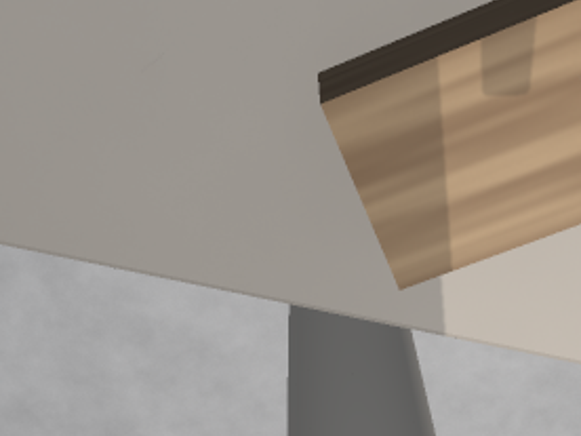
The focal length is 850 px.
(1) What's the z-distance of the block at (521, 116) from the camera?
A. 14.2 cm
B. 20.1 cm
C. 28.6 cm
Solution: A
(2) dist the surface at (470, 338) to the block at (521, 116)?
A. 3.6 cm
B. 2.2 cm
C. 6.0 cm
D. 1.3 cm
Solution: C
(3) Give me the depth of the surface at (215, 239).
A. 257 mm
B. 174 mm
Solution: B
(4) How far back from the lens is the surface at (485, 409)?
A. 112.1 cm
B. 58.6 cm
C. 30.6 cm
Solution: A
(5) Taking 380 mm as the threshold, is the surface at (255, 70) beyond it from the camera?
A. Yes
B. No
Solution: B
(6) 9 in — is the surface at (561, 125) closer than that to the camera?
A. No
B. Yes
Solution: B
